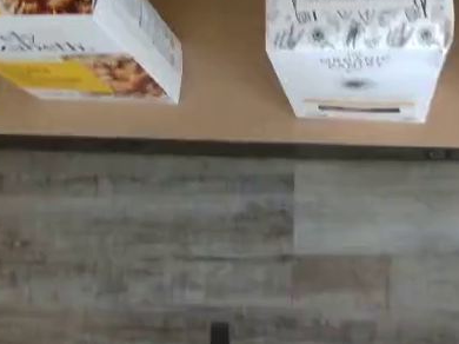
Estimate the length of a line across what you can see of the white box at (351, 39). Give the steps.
Real span ~ 12.2 cm
Edge pixels: (266, 39), (451, 41)
Span in the image = sqrt((451 - 266)**2 + (41 - 39)**2) = 185 px
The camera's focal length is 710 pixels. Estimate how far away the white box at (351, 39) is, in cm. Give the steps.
Depth = focal length * real span / span in the image = 710 * 12.2 / 185 = 46.8 cm
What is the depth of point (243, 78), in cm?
66.0
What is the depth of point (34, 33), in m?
0.494
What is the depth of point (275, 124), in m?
0.654
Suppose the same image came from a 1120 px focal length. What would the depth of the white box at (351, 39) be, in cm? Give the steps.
Depth = focal length * real span / span in the image = 1120 * 12.2 / 185 = 73.9 cm
